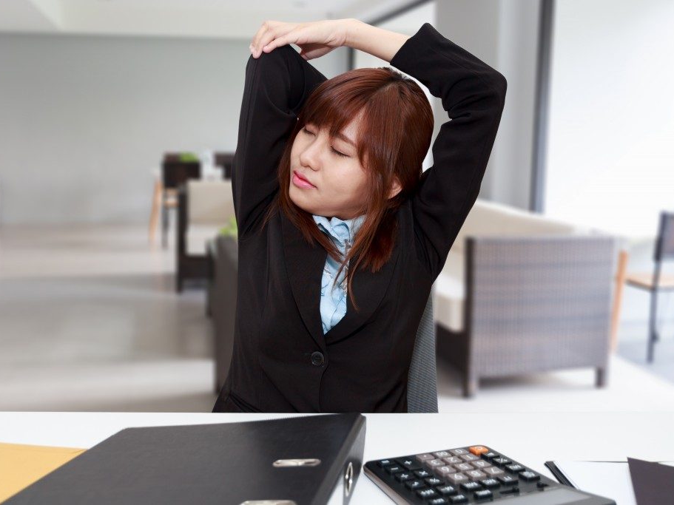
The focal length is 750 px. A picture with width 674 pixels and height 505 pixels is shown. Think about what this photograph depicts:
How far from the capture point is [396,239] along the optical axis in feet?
3.49

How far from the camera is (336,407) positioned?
1.04 meters

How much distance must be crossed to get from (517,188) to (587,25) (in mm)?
1187

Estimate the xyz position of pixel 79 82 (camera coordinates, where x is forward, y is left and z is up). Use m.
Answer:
(10.36, 3.56, 2.36)

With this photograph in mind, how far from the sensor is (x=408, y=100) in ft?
3.38

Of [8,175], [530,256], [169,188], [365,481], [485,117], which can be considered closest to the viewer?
[365,481]

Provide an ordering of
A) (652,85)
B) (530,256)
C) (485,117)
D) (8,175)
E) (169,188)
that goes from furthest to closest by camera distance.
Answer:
(8,175)
(169,188)
(652,85)
(530,256)
(485,117)

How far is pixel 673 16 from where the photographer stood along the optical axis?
489 cm

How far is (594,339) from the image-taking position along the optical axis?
3.53 m

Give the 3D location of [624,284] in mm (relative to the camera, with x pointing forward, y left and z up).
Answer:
(4530, -1735, -192)

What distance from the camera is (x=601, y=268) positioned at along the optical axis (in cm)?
346

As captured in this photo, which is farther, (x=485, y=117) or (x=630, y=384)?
(x=630, y=384)

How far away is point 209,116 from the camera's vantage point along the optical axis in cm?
1065

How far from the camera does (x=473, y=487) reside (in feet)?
2.08

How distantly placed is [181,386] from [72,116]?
7.86 m

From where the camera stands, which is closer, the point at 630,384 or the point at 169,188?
the point at 630,384

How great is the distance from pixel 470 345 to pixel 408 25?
23.4ft

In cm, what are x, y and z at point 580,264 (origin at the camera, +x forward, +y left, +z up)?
(342, -111, -5)

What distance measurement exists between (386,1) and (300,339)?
754cm

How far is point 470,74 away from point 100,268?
6.21 metres

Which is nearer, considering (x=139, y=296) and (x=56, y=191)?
(x=139, y=296)

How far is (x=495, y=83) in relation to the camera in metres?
1.02

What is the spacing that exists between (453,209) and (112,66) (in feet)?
33.5
